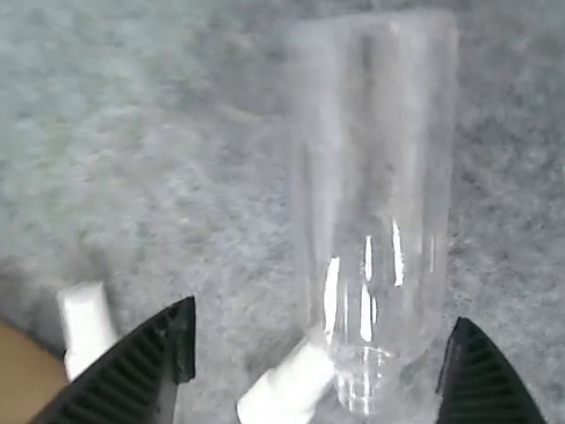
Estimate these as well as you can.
Prompt: Work out how far the spot at pixel (15,316) is from the camera's viewpoint. I need it in cm. Tell me briefly.
Response: Maybe 22.9 cm.

Prompt: If you measured straight from the spot at pixel (316,112) to the spot at pixel (15,316) with a ruler, what would you get in cm? Tell me briefly.
Response: 16.2 cm

Prompt: Tell me: the spot at pixel (99,244) or the spot at pixel (268,14), which is nearer the camera? Tell me briefly.
Response: Closer: the spot at pixel (268,14)

Prompt: How far from the camera would you say the spot at pixel (273,109) is in cm? Answer in a sentence.
Response: I'd say 18.5 cm.

